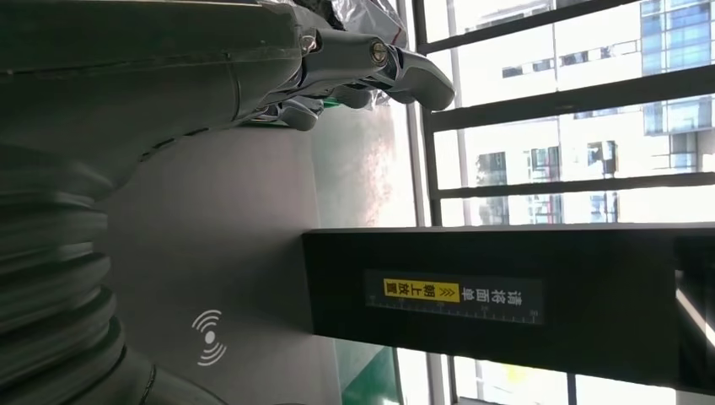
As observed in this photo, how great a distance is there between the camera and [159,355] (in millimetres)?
308

